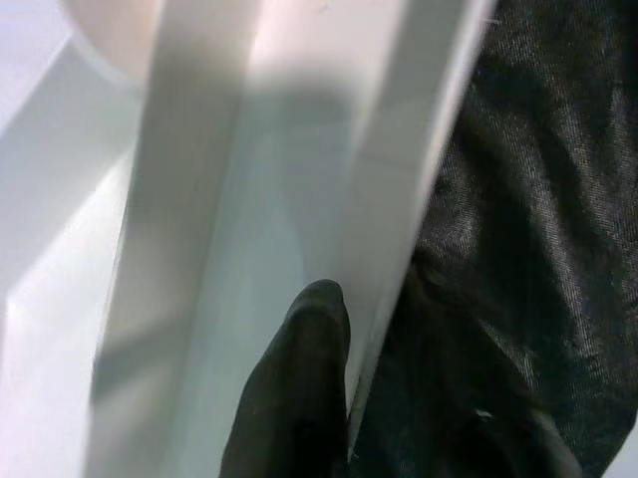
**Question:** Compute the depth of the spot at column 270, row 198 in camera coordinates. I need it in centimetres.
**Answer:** 13.2

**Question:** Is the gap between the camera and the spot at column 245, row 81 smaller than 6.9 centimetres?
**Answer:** no

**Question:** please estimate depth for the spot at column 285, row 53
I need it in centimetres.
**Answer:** 12.7

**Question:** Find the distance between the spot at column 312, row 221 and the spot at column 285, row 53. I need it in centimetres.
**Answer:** 5.4

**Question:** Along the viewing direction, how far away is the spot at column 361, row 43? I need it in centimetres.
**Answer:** 11.8

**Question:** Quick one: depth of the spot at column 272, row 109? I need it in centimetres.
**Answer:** 13.1

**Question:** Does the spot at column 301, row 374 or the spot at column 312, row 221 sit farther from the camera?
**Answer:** spot at column 312, row 221

